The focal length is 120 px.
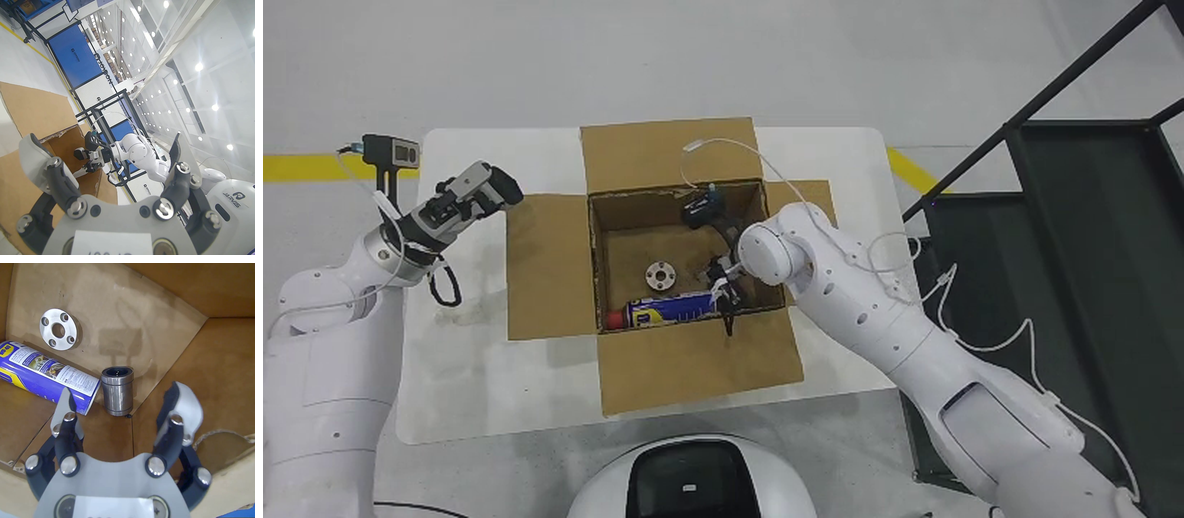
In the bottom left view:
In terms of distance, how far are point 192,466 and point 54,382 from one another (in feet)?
0.558

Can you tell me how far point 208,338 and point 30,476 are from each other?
20.6 cm

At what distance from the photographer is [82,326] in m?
0.169

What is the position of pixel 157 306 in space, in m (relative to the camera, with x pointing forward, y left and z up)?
(0.157, -0.042, 0.117)

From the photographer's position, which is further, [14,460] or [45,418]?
[45,418]

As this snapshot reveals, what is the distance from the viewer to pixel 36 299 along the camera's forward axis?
14.7 cm

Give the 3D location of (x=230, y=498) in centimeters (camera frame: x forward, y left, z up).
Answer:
(9.9, -9.5, -9.7)

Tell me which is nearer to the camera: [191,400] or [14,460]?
[191,400]

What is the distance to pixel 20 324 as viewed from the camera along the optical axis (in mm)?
164

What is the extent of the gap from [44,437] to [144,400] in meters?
0.171

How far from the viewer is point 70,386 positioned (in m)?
0.156

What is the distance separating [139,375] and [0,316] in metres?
0.256

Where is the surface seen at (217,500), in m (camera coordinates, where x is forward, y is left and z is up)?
(0.100, -0.082, -0.100)

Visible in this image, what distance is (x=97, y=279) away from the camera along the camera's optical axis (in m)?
0.140

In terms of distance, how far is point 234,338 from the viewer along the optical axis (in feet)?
0.346

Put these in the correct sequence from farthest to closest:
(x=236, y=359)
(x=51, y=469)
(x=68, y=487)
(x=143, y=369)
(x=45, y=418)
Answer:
(x=143, y=369)
(x=45, y=418)
(x=236, y=359)
(x=51, y=469)
(x=68, y=487)

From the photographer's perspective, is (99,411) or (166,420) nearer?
(166,420)

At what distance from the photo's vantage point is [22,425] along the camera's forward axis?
13.3 centimetres

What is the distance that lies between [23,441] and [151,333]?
0.725ft

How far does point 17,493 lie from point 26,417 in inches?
3.35

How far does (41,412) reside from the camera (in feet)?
0.524

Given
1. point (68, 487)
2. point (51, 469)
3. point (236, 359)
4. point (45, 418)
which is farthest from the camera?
point (45, 418)

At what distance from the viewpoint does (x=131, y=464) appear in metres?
0.060
